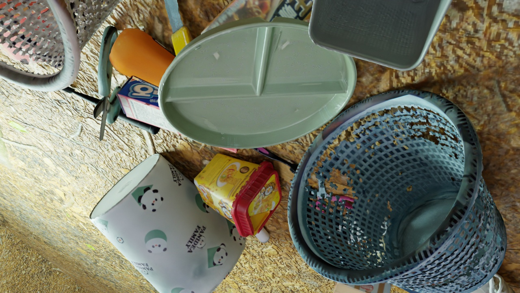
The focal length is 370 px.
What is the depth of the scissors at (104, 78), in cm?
58.6
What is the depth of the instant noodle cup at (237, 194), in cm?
66.4
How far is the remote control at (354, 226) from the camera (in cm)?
67.8
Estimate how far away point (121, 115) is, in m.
0.69
